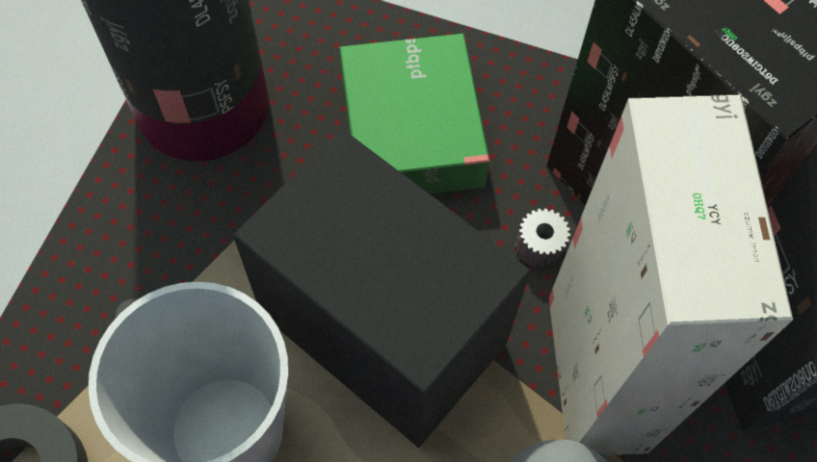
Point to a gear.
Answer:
[541, 240]

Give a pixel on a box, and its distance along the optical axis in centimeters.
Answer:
(382, 284), 40.4 centimeters

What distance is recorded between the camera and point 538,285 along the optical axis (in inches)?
20.14

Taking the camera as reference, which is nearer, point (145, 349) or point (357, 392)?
point (145, 349)

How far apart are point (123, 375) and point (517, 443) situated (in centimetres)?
19.0

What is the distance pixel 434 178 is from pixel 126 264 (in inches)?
6.67

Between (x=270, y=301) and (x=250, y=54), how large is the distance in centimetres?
12.9

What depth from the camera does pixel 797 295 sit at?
39.8 cm

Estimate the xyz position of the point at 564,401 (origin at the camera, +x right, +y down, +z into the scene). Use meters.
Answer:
(0.076, 0.084, 0.476)

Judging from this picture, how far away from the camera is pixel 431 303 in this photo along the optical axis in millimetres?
401

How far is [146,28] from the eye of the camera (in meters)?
0.43

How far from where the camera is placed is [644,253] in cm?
32.4

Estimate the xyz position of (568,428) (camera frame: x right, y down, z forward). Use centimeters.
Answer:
(7.7, 9.5, 46.7)

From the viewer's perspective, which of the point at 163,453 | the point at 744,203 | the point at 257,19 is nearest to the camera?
the point at 744,203

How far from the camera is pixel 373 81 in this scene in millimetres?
528

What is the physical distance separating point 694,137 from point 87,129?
1.22 m

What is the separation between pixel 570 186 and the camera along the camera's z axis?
1.744ft

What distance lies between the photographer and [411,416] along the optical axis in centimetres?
43.1

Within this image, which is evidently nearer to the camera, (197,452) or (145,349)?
(145,349)
